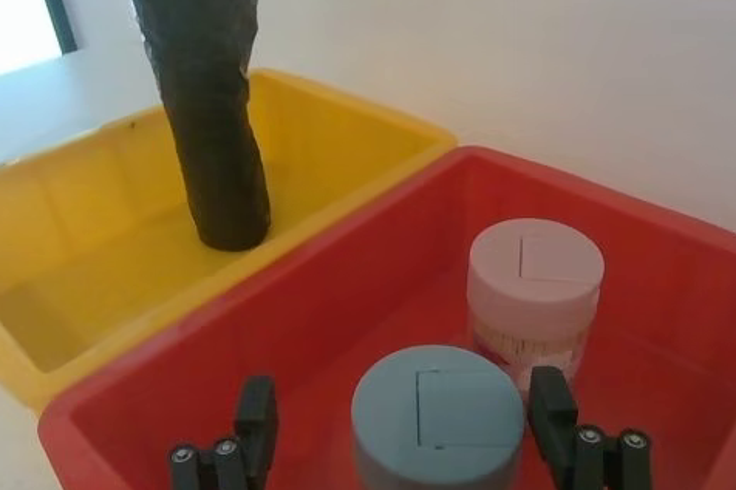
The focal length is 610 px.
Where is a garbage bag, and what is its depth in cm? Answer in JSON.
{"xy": [207, 96], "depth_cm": 30.6}
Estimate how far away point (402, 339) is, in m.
0.308
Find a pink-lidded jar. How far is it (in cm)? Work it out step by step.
Location: (535, 286)
Edges: (466, 295), (594, 319)
Span in pixels = sqrt((594 - 466)^2 + (319 - 295)^2) = 130 px
True span: about 4.7 cm
Distance from the camera = focal length * true span / span in pixels = 610 * 4.7 / 130 = 22.1 cm
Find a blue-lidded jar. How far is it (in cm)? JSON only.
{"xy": [436, 422], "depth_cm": 17.1}
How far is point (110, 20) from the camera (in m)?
0.716
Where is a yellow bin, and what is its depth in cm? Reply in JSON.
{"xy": [50, 268], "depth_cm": 35.9}
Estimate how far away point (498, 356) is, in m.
0.235
